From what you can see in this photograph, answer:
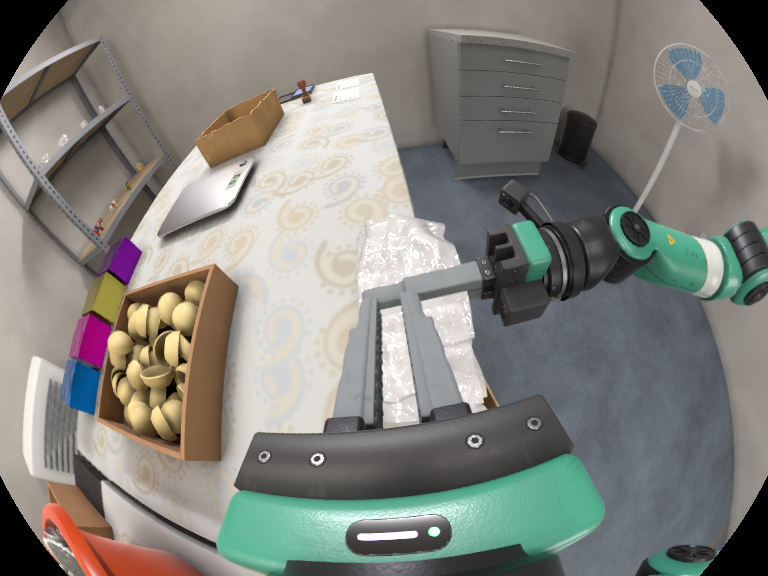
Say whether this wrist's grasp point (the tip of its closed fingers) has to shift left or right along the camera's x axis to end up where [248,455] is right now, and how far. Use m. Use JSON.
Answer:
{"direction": "left", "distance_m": 0.040}

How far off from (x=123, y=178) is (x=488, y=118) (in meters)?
2.533

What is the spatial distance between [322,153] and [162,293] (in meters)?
0.347

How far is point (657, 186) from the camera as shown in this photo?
953 millimetres

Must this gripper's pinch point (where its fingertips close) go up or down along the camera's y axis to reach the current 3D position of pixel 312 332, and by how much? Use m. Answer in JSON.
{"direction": "down", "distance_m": 0.030}

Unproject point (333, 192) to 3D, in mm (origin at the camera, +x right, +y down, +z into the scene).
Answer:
(-70, -133, 338)

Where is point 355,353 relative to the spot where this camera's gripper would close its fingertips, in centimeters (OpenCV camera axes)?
(-1.7, 1.6, -6.0)

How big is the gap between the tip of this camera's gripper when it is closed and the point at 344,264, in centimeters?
11.7

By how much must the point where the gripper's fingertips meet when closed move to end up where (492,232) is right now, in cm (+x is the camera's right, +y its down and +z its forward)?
(7.6, -5.3, 0.7)

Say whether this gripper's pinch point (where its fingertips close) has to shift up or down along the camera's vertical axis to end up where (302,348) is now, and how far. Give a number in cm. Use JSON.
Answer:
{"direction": "down", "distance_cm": 4.4}

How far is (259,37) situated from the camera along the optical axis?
2.817 ft

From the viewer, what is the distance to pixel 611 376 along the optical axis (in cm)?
73.1

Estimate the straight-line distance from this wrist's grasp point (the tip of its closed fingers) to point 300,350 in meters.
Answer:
0.111

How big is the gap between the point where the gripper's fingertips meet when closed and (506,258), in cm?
9.5

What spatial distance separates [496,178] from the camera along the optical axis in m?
1.396

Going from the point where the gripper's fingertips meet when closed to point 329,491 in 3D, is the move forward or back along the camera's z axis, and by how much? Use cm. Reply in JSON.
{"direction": "back", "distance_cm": 12.6}

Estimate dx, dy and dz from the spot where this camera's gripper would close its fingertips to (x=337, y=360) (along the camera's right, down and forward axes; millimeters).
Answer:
(-45, 51, 49)

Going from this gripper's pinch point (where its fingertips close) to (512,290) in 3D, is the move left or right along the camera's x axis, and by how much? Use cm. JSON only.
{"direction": "right", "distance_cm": 9.1}

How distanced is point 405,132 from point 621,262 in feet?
5.911

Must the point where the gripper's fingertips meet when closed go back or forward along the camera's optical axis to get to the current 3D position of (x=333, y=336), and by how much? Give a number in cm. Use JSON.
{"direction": "forward", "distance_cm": 6.1}
